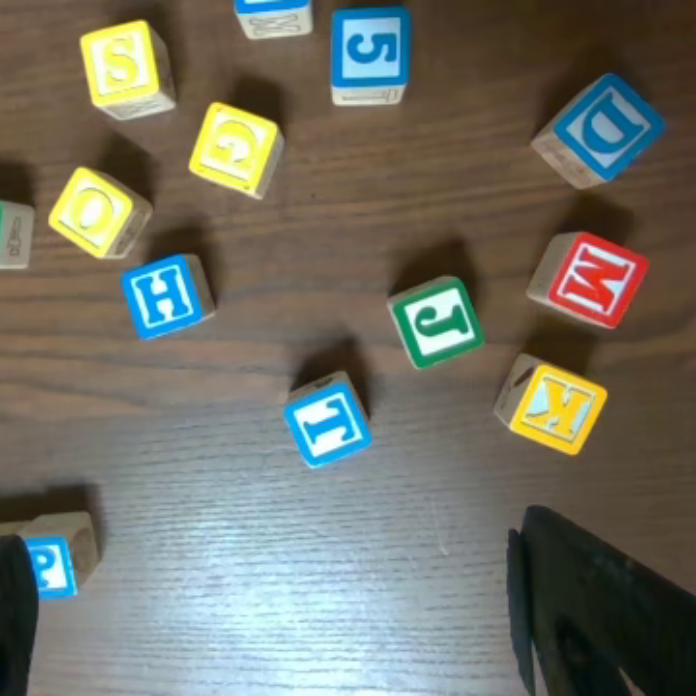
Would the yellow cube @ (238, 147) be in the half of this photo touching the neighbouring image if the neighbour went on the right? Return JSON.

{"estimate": "no"}

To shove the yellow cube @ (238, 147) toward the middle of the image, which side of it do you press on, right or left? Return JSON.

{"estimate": "left"}

